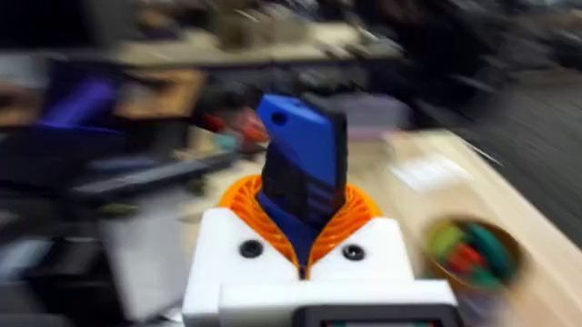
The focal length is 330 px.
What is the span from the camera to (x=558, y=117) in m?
2.61

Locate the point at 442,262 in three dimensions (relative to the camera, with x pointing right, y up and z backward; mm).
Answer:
(214, -152, -483)

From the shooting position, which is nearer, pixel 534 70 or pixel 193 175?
pixel 193 175

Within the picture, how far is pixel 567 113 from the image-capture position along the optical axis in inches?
105.16

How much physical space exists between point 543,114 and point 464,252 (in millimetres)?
2800

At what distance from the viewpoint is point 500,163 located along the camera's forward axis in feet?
6.84

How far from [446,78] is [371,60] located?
1.459ft

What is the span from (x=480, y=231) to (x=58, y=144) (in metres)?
0.96

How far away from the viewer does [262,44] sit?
2043mm

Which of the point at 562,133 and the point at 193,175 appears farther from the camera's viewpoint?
the point at 562,133

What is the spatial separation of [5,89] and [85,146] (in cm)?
90.4

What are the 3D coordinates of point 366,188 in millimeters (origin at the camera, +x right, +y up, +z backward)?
(156, -66, -733)

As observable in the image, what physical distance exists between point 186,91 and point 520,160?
80.62 inches

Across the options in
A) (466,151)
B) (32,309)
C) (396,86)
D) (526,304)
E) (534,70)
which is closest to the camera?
(32,309)

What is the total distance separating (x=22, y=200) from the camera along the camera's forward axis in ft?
2.28

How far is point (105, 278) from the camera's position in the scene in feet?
1.02

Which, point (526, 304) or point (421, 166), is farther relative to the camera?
point (421, 166)

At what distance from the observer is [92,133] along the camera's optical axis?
0.89 meters

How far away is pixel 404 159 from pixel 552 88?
3167 mm

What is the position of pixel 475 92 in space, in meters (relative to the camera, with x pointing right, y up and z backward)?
(0.912, 0.338, -1.682)

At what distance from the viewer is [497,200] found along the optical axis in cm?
69.8

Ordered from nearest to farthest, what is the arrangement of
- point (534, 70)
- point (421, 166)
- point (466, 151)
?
point (421, 166) < point (466, 151) < point (534, 70)

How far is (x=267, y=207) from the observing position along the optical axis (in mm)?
173
